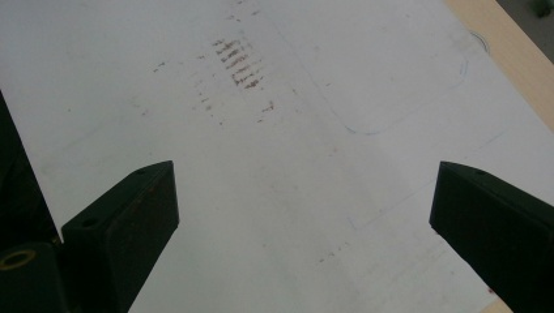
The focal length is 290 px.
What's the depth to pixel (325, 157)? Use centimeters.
Maybe 29.8 centimeters.
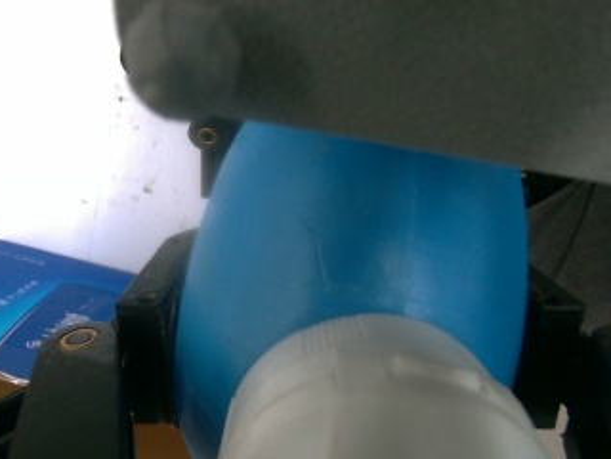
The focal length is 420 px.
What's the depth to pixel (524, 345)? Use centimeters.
Maybe 8.1 centimeters.
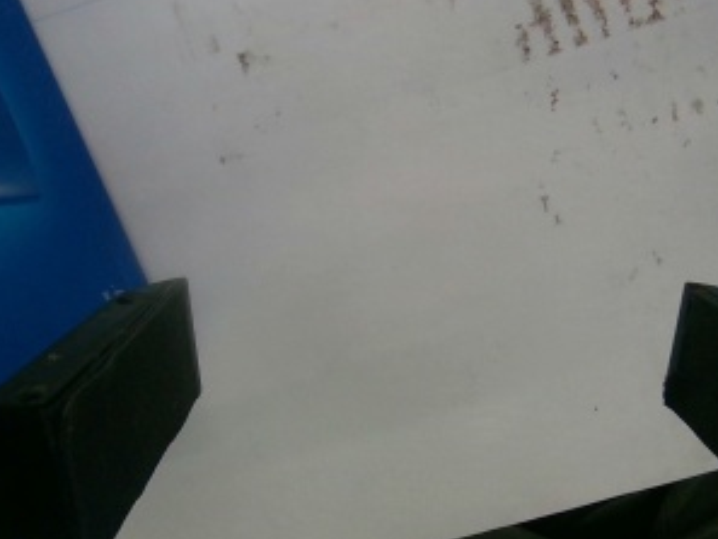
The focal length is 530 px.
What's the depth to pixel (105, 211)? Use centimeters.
Maybe 23.0 centimeters.
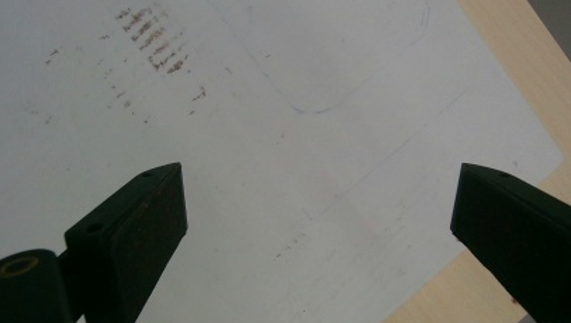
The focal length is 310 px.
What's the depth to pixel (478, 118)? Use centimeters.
Maybe 30.9 centimeters.
